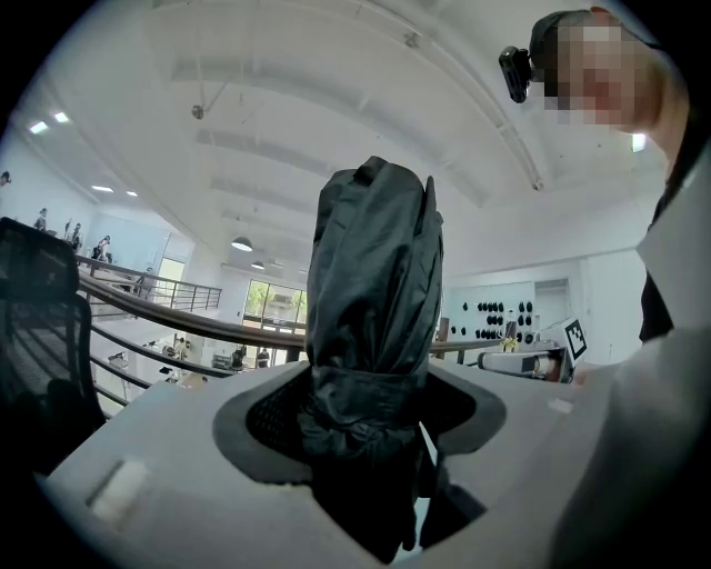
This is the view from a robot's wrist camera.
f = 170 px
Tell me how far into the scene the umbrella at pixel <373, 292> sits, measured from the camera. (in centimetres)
Roughly 8.9 centimetres.
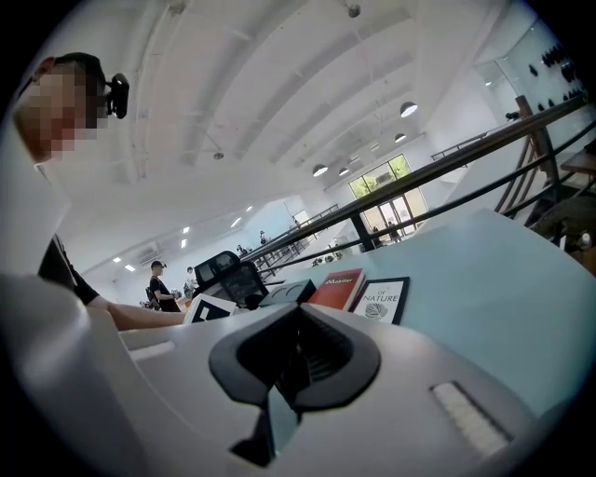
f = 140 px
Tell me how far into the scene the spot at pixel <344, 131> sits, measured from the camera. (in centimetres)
Roughly 425.2 centimetres.
